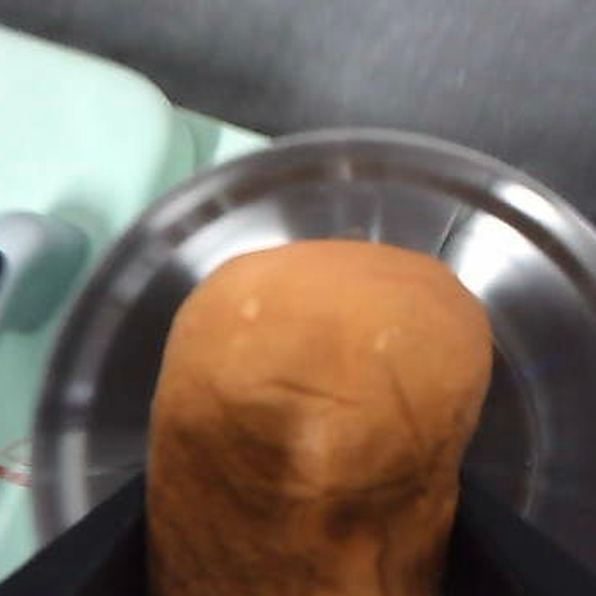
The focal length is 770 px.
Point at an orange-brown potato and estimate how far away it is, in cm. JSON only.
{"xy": [325, 371], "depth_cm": 9.7}
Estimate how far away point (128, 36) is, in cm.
35.9
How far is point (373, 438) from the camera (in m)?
0.095
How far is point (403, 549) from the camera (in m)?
0.098
